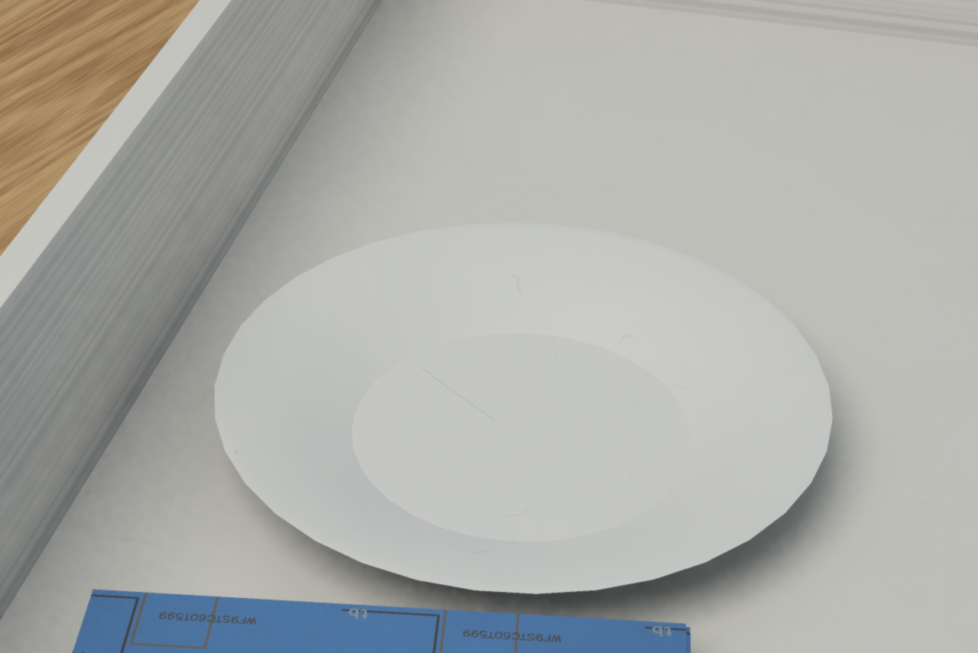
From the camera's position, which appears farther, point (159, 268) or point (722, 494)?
point (159, 268)

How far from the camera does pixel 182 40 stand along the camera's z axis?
551 millimetres

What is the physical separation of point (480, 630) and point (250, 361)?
112mm

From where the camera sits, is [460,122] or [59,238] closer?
[59,238]

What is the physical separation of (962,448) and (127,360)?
0.696 feet

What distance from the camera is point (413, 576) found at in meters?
0.462

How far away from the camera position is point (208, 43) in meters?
0.558

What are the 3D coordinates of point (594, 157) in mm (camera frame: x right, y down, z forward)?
(32, -52, 648)

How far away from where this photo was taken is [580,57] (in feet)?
2.303

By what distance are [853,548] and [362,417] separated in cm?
12.6

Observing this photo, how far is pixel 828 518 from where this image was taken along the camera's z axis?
0.508m

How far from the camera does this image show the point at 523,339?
0.561 meters

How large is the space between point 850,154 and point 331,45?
169 mm

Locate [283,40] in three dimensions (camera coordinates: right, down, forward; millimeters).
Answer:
(-61, -85, 625)

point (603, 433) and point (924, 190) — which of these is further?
point (924, 190)

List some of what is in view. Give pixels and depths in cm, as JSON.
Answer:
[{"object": "plate", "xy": [523, 407], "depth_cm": 53.6}]

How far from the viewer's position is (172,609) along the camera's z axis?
0.455 metres

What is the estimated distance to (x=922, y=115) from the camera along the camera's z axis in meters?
0.674
